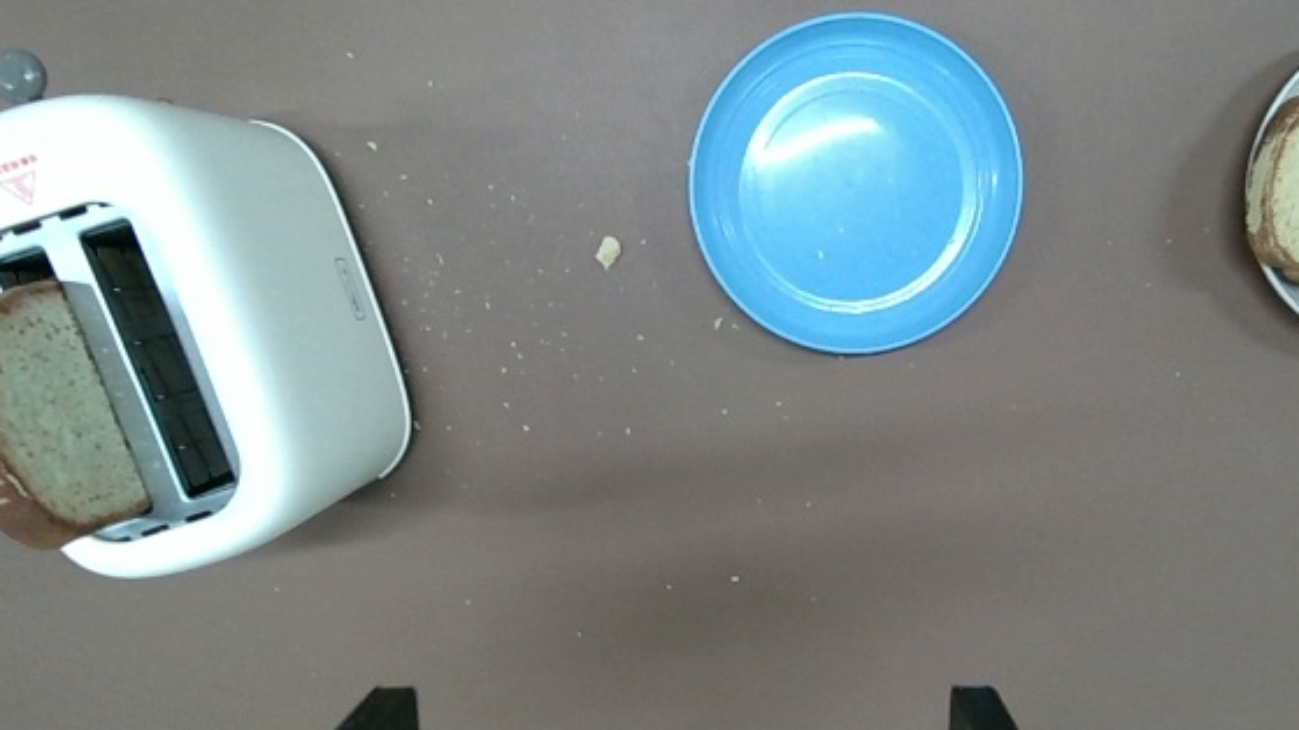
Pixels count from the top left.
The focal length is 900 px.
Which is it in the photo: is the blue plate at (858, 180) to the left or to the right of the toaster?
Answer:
right
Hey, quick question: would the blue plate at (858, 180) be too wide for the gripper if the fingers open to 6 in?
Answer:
Yep.
